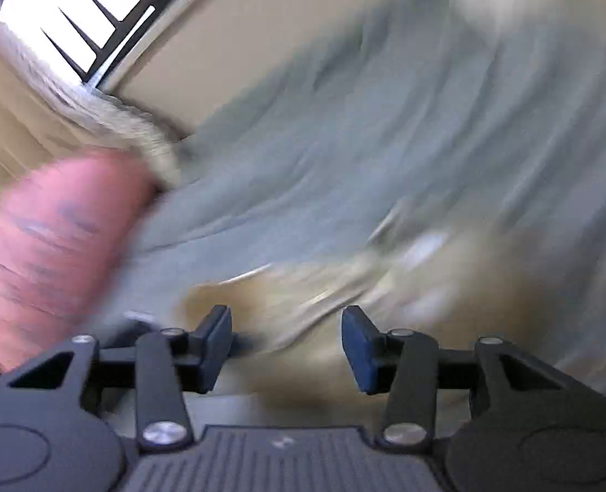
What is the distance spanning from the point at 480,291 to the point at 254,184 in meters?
0.459

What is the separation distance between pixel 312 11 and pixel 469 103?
0.438m

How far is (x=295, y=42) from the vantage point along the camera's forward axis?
0.723 metres

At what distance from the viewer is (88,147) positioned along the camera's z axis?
0.957 meters

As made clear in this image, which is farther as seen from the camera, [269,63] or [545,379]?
[269,63]

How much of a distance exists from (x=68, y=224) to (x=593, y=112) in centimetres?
89.6

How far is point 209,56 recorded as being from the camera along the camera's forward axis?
80.1cm

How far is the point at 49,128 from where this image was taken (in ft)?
3.152

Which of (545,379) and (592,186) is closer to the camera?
(545,379)

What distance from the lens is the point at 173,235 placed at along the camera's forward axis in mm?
734

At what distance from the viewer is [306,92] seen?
0.733 meters

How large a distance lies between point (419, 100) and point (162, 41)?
65.4 cm

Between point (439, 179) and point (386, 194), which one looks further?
point (386, 194)

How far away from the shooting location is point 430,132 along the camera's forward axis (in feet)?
1.288

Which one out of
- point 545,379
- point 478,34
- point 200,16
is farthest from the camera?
point 200,16

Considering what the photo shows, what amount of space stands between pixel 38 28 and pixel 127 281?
2.797ft

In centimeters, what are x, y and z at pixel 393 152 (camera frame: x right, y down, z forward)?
(9.8, -9.9, 42.4)

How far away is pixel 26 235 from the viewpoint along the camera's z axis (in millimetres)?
710

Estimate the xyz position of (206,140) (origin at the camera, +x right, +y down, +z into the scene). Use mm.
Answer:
(-228, -248, 926)

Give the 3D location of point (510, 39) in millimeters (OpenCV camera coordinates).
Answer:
(236, -226, 374)

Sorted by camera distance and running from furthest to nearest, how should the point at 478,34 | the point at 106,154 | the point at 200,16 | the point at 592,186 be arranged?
the point at 106,154
the point at 200,16
the point at 478,34
the point at 592,186

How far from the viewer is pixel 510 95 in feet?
1.089

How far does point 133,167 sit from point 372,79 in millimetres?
652
